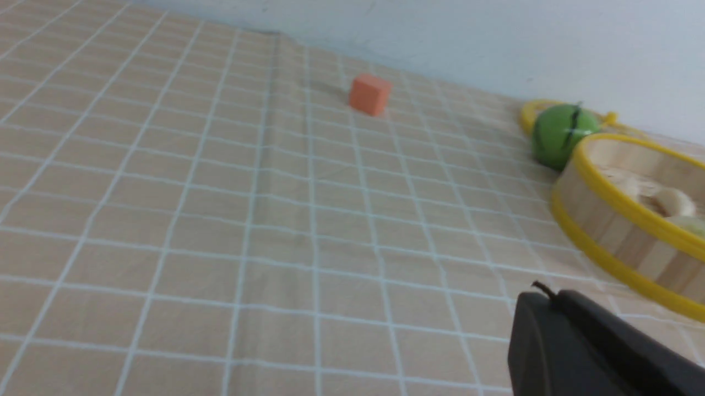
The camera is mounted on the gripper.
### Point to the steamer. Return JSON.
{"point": [622, 220]}

